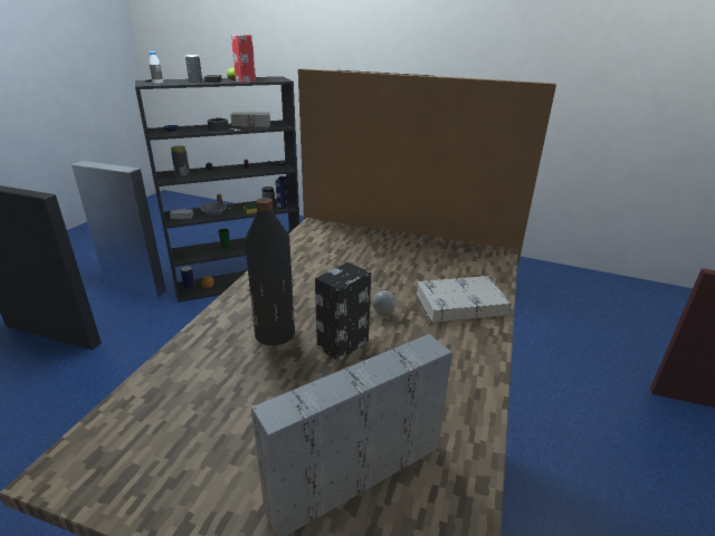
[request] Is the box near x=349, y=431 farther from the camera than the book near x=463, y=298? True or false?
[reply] False
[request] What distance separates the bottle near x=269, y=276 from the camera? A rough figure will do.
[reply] Maybe 911 mm.
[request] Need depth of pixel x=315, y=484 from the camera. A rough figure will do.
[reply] Around 620 mm.
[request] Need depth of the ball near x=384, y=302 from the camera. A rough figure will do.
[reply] Approximately 1068 mm.
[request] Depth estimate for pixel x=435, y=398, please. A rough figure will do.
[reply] I'd say 694 mm.
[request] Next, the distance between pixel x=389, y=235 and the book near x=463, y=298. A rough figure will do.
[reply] Looks like 453 mm.
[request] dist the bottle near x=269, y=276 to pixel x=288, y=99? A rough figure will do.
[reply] Roughly 1845 mm in a straight line.
